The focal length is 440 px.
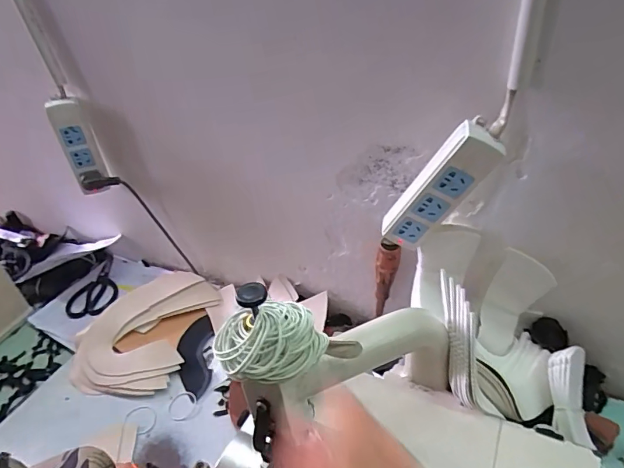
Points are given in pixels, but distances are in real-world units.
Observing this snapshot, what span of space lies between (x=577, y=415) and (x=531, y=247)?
0.644 feet

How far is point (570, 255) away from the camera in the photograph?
513 millimetres

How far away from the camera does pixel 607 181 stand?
1.497 ft

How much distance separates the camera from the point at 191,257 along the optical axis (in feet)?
2.82

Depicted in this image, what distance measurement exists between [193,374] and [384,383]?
0.35 meters

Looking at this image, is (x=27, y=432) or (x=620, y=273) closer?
(x=620, y=273)

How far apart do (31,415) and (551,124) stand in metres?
0.83

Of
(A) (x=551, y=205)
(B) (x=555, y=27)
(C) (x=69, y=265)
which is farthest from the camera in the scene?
(C) (x=69, y=265)

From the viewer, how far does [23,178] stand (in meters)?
0.96

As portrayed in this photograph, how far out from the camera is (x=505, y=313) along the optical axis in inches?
22.59

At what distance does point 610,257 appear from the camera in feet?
1.63

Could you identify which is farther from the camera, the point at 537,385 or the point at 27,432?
the point at 27,432

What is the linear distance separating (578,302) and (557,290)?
1.23 inches

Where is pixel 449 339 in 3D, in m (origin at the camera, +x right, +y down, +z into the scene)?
(0.145, 0.111, 0.459)

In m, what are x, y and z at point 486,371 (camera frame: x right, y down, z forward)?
(0.191, 0.151, 0.478)

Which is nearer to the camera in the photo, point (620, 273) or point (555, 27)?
point (555, 27)

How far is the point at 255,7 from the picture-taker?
30.1cm

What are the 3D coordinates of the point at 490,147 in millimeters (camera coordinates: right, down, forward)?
(180, -88, 440)

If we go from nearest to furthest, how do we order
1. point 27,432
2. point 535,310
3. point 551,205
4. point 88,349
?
point 551,205, point 535,310, point 27,432, point 88,349

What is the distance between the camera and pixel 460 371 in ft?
1.48

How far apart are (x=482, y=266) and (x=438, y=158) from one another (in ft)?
0.58

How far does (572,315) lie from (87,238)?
3.146ft

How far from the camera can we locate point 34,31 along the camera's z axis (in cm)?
67.1
